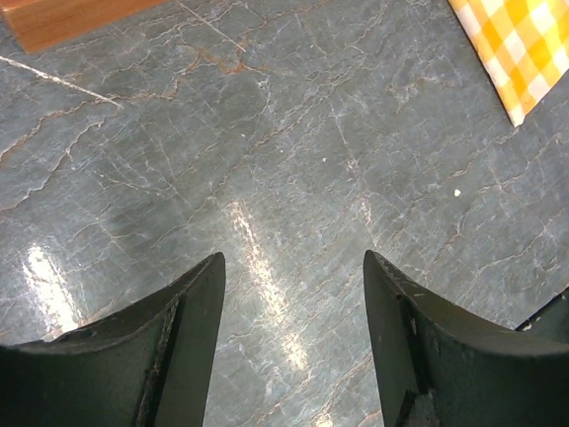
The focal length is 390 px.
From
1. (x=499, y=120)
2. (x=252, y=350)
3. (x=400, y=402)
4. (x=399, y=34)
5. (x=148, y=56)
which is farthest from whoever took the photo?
(x=499, y=120)

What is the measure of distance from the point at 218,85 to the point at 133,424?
221mm

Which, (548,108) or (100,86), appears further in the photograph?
(548,108)

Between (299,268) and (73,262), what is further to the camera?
(299,268)

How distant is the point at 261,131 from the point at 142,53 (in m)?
0.09

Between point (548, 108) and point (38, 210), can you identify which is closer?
point (38, 210)

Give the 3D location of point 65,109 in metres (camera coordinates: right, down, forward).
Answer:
(-0.122, -0.058, 0.219)

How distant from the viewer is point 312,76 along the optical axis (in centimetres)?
28.1

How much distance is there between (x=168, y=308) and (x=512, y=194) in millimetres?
374

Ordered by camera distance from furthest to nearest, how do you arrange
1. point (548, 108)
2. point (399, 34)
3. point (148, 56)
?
point (548, 108), point (399, 34), point (148, 56)

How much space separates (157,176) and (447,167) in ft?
0.79

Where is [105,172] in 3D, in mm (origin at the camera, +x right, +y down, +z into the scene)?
(-104, -24, 227)

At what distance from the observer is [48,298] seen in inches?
8.48

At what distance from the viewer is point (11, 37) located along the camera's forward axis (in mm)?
209

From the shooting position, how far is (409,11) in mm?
318

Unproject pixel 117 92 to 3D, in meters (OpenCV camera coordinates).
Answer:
(-0.098, -0.071, 0.230)

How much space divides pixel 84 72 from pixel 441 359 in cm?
23.6

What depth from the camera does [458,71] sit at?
339 mm

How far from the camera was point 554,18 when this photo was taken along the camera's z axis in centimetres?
38.1

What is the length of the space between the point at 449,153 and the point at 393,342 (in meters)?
0.28

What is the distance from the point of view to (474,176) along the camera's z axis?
34.7 centimetres

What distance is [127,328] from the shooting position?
8.0cm

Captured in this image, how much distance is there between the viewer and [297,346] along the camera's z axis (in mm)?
275
